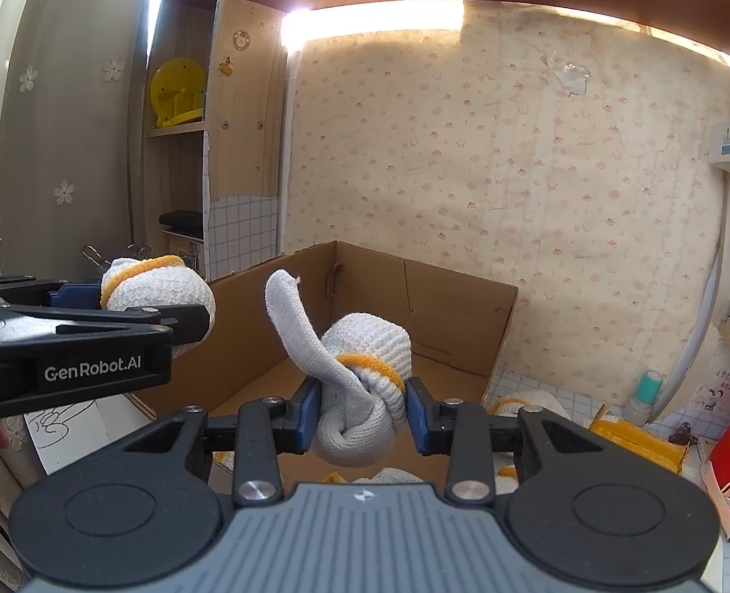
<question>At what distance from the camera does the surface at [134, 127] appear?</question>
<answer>Around 47.5 centimeters.</answer>
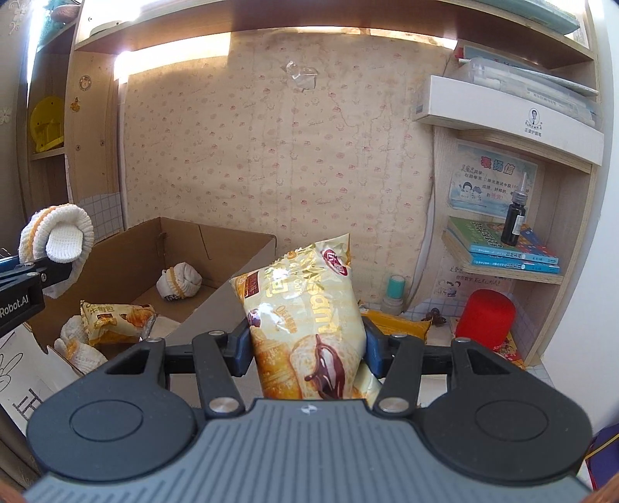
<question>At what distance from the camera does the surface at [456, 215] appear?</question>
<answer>Around 38.7 centimeters.</answer>
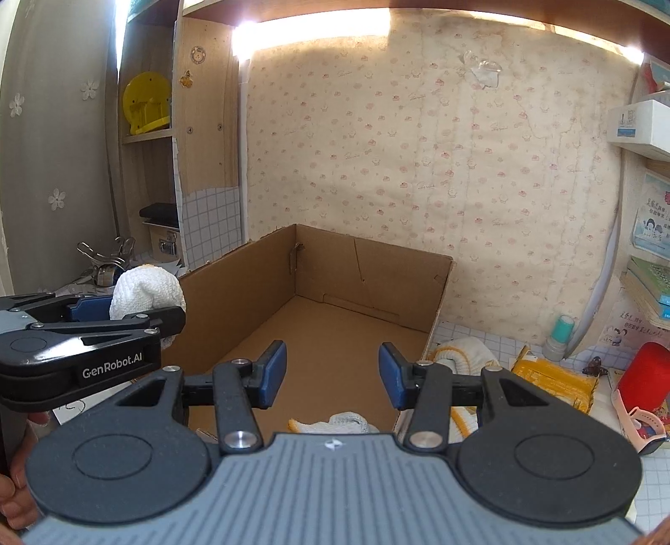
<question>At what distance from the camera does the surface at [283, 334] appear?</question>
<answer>Around 41.3 centimeters.</answer>
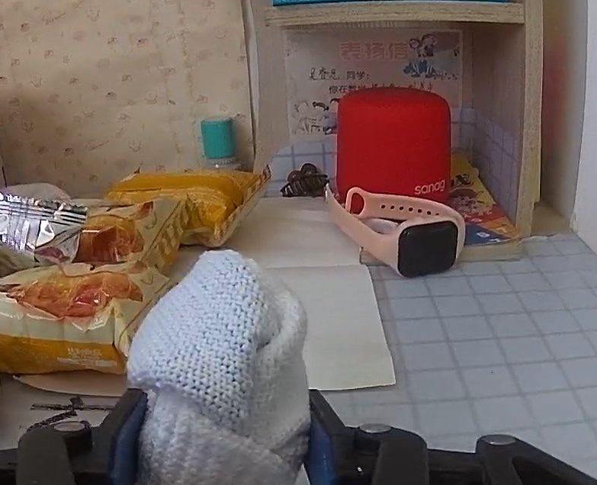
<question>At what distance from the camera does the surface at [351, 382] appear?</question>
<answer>Around 24.4 centimeters.</answer>
